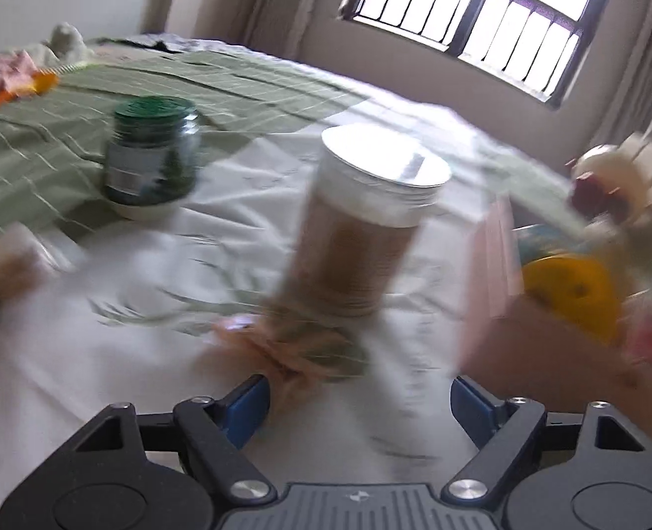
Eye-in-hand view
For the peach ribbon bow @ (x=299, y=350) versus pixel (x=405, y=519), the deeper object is the peach ribbon bow @ (x=299, y=350).
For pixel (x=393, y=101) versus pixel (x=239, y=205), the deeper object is pixel (x=393, y=101).
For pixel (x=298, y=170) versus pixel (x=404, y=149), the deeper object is pixel (x=298, y=170).
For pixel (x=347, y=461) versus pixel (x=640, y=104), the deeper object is pixel (x=640, y=104).
